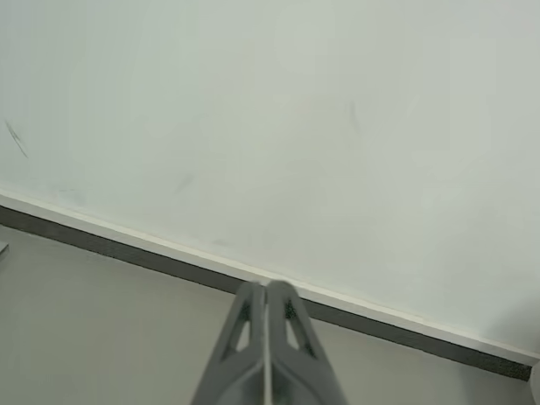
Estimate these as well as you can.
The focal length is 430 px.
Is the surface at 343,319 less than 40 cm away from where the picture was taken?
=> No
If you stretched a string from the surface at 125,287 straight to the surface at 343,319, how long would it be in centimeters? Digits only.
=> 39.2
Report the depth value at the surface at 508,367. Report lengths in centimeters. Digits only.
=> 79.2
